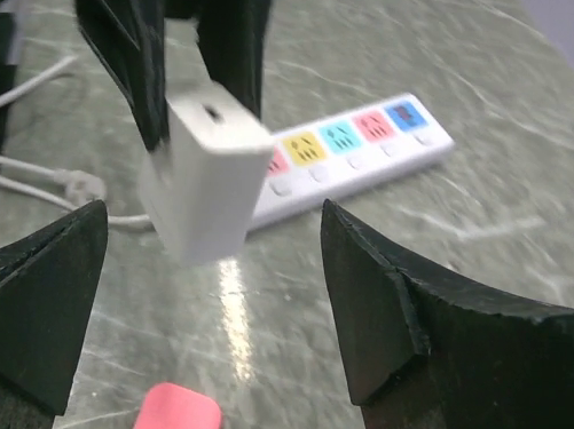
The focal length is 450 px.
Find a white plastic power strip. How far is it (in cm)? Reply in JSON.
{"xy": [331, 158], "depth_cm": 43.8}
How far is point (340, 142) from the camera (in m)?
0.450
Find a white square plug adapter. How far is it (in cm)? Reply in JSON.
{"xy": [199, 184], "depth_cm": 15.8}
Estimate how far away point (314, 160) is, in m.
0.434
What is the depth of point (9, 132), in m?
0.459
